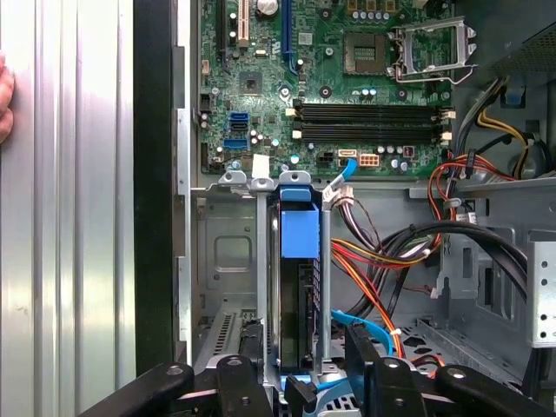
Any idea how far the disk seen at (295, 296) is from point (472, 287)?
19.0 cm
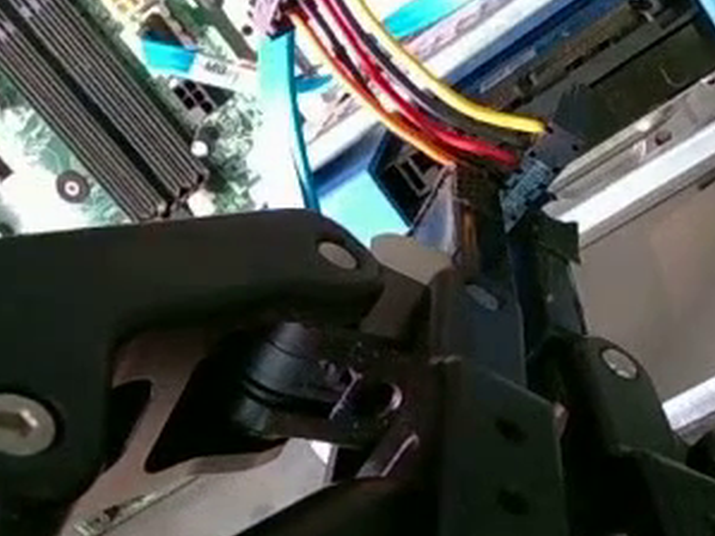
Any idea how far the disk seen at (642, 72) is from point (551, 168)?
3.3 cm
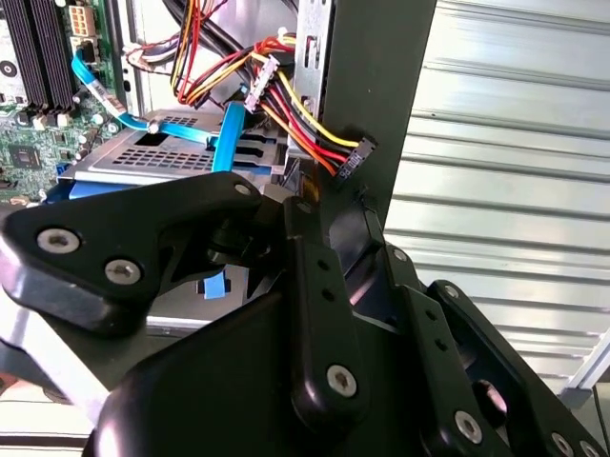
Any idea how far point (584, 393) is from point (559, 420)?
58.2 cm
